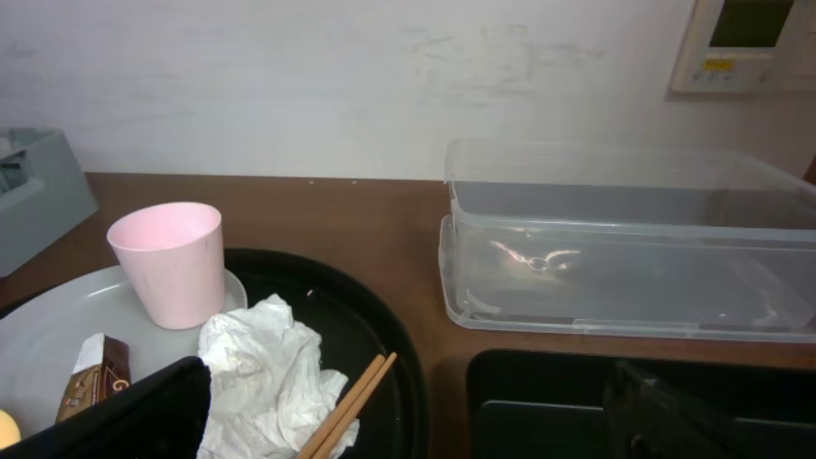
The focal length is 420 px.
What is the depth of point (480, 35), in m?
0.530
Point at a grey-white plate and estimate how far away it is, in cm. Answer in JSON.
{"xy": [92, 306], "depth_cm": 35.2}
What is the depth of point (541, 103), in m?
0.569
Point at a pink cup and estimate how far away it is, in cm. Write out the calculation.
Pixel: (191, 295)
Edges: (163, 204), (169, 328)
Span in the image = sqrt((169 - 163)**2 + (328 - 204)**2) = 124 px
Physical span ~ 10.0 cm
Distance from the camera = focal length * physical span / span in the image = 420 * 10.0 / 124 = 33.9 cm
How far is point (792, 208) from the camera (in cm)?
36.1
